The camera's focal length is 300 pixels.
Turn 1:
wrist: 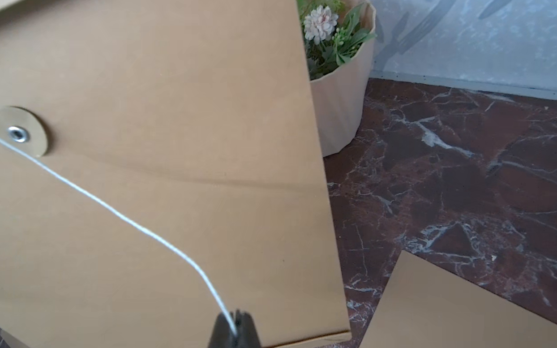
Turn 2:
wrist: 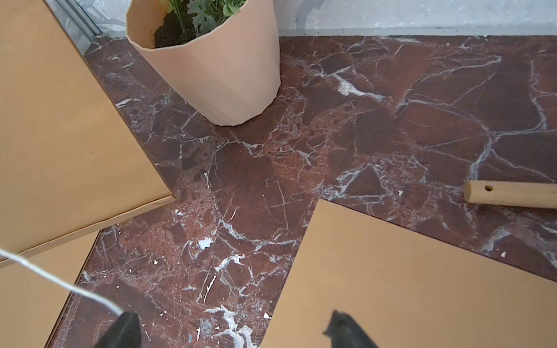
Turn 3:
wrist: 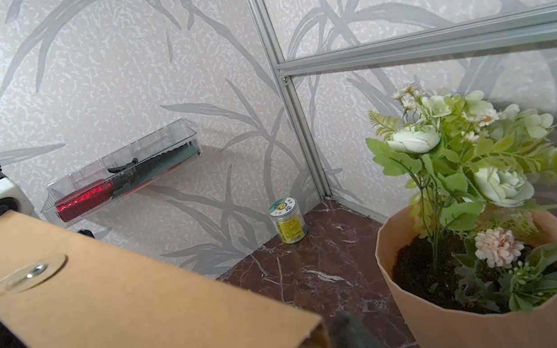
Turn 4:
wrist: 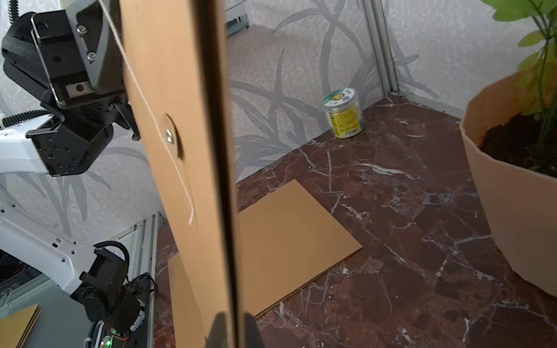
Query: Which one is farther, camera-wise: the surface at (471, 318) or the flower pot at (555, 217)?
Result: The surface at (471, 318).
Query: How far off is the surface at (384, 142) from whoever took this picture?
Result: 700 mm.
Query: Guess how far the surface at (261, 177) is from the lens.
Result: 769 mm.
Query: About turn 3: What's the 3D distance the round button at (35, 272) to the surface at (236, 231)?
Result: 785 mm.
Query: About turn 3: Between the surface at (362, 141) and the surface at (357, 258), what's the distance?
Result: 248 mm.
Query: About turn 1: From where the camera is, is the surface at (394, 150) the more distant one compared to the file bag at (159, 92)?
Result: Yes.
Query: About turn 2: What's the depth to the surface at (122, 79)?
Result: 618 mm.
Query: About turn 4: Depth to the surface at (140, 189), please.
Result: 788 mm.
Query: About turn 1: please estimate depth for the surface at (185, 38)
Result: 95 mm.
